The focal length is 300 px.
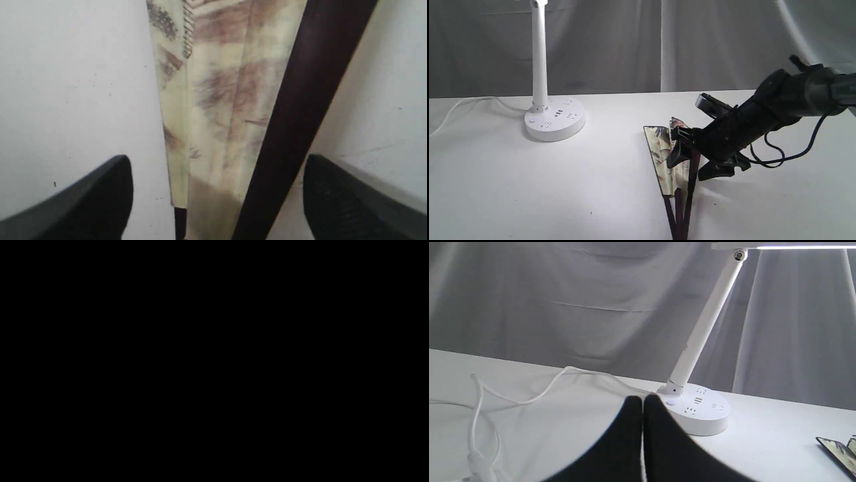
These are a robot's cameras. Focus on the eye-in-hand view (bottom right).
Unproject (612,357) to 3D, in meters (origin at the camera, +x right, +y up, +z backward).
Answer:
(-0.138, -0.064, -1.556)

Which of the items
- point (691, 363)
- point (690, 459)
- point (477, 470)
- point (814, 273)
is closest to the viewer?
point (690, 459)

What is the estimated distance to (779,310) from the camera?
4.488 feet

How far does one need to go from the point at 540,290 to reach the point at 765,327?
1100 mm

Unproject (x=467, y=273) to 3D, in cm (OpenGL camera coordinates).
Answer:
(-87.1, 35.6, -153.3)

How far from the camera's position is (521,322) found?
5.130 feet

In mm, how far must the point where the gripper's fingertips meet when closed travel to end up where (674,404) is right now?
467

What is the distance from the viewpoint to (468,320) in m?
1.595

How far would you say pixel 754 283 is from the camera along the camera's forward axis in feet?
4.431

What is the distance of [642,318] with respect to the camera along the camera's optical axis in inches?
59.03

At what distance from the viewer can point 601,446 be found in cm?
7.9

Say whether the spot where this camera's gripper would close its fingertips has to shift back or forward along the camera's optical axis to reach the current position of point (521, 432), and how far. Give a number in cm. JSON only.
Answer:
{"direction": "forward", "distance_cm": 36.5}

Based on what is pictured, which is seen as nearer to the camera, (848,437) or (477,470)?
(477,470)

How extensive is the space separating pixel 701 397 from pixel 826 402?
1.108 m

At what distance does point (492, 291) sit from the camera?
154.0 cm

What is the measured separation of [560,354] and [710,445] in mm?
1193

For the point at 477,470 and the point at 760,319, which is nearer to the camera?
the point at 477,470

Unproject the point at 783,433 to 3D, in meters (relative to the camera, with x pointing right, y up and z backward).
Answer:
(0.280, -0.173, -0.589)

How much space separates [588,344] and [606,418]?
1.027m

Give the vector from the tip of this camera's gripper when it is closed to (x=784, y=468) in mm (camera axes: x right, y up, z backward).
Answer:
(229, -168, -359)

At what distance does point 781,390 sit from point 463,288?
1.664m

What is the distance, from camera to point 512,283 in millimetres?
1516

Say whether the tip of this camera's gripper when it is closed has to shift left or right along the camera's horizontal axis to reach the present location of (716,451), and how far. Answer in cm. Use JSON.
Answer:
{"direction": "right", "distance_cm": 12.9}

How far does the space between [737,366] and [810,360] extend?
32.3 cm

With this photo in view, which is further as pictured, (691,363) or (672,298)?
(672,298)

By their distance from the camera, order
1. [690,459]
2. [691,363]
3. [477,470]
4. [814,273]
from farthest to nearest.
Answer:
[814,273] > [691,363] > [477,470] > [690,459]

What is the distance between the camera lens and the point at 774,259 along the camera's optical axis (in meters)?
1.309
